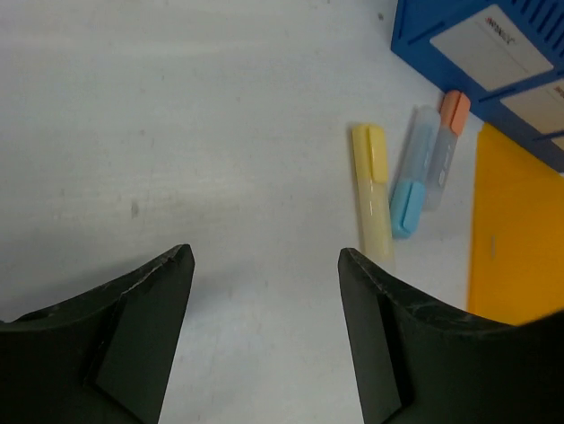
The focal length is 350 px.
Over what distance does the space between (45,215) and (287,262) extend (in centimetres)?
13.6

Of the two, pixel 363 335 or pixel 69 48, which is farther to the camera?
pixel 69 48

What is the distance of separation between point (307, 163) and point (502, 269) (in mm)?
255

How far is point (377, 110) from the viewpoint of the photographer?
28.3 centimetres

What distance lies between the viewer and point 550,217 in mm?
423

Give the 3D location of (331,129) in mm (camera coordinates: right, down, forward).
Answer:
(36, -59, 256)

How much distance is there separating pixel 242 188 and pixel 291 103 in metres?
0.07

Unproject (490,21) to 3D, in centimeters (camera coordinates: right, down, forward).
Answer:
(14.6, -13.4, 24.8)

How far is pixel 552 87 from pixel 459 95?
7.1cm

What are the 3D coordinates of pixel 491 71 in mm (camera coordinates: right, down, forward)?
(175, -117, 293)

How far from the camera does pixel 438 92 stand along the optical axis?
328mm

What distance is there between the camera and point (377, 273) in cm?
11.0

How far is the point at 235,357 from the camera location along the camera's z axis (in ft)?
0.67

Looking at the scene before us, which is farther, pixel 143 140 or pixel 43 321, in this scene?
pixel 143 140

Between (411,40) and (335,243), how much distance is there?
177mm

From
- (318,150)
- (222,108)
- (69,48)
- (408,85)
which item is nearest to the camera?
(69,48)

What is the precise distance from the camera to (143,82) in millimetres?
189

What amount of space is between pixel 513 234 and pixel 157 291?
39.1 cm

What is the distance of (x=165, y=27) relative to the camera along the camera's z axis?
19.8 cm

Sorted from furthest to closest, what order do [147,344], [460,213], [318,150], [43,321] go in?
[460,213]
[318,150]
[147,344]
[43,321]

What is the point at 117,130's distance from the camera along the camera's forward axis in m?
0.18

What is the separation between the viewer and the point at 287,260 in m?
0.23

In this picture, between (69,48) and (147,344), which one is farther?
(69,48)
